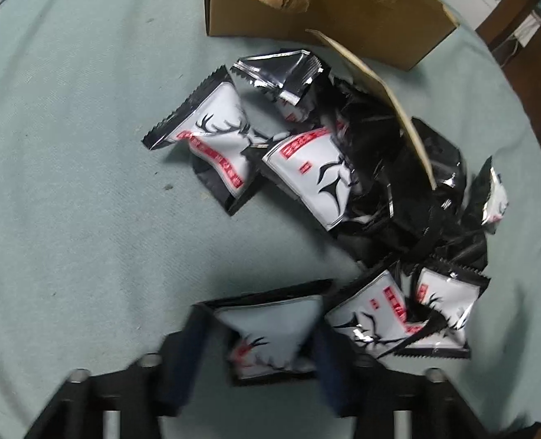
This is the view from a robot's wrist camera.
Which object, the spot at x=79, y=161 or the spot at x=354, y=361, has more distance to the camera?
spot at x=79, y=161

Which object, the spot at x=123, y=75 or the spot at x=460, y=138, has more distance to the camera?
spot at x=460, y=138

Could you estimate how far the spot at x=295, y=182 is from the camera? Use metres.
0.101

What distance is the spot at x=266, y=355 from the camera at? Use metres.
0.090

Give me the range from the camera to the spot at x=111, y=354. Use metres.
0.096

